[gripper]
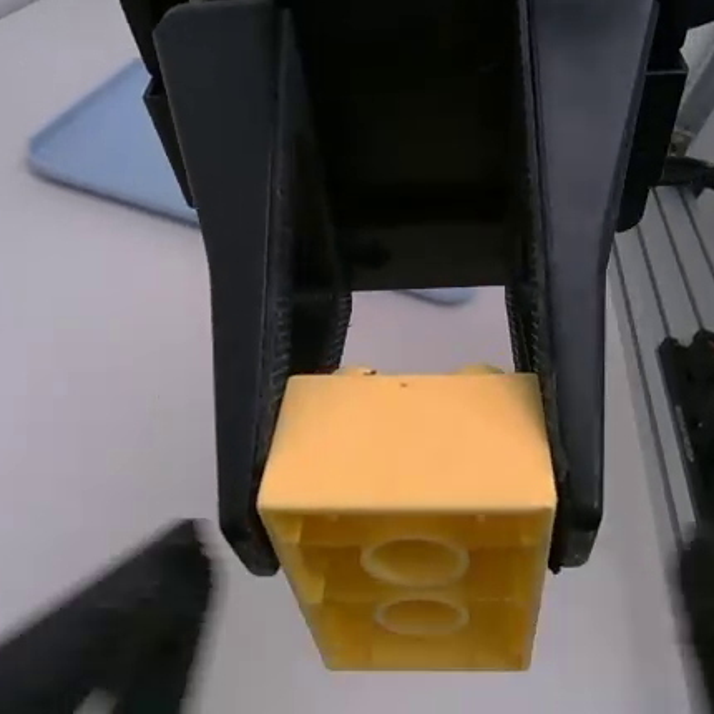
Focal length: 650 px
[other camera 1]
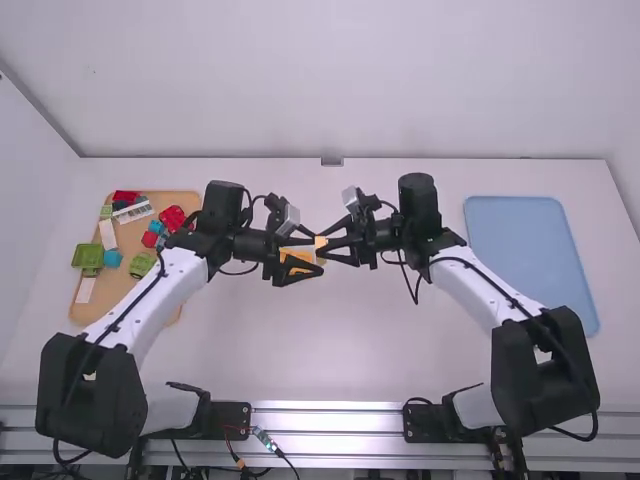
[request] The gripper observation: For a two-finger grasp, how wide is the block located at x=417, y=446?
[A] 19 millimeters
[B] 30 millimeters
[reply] [B] 30 millimeters
